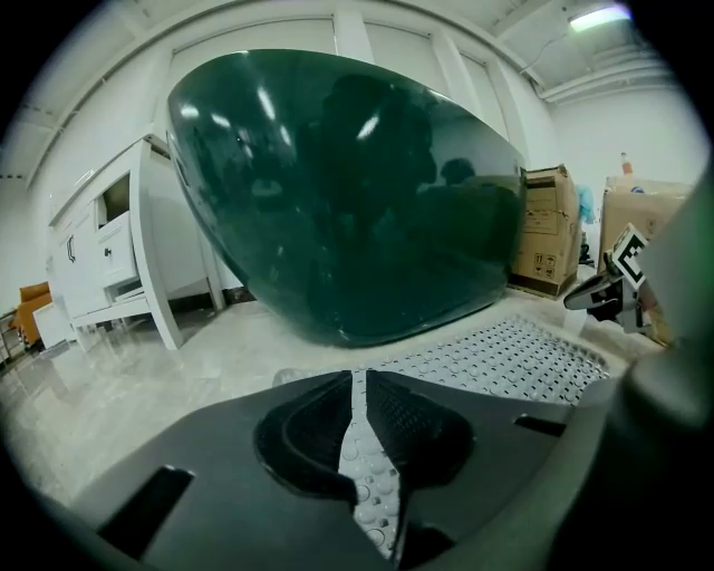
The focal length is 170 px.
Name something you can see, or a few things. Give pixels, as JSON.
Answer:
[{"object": "mat", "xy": [512, 358]}]

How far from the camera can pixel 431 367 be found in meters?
0.295

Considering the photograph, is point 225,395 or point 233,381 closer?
point 225,395

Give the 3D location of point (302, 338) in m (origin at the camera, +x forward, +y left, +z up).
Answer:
(0.465, 0.155, -0.150)

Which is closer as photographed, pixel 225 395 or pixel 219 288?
pixel 225 395

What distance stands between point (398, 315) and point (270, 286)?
282 mm

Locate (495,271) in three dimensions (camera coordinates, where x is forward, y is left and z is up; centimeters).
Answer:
(44.0, -43.6, 4.8)

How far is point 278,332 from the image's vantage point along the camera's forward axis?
1.654 ft

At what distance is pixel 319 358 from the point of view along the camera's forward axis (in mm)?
373

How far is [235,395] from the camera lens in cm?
26.3

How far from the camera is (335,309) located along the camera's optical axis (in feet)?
1.091

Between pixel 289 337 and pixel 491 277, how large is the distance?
0.646m

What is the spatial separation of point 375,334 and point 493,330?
12.86 inches

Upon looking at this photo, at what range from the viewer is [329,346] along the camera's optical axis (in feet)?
1.366

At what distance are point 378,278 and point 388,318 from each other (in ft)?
0.359

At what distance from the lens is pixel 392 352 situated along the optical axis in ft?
1.233

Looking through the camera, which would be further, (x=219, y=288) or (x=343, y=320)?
(x=219, y=288)

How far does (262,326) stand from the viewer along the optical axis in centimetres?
55.8
